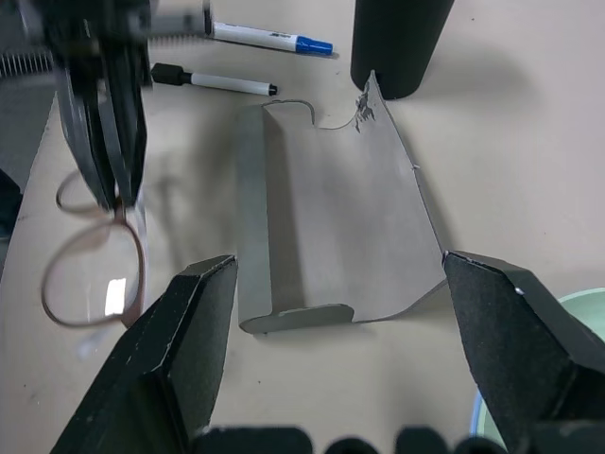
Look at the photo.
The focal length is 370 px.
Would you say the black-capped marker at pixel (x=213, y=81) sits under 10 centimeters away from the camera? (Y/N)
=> N
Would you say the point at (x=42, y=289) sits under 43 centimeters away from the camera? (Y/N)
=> Y
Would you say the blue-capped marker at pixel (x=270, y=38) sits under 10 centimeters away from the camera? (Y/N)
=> N
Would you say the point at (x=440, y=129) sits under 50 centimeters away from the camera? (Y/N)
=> Y
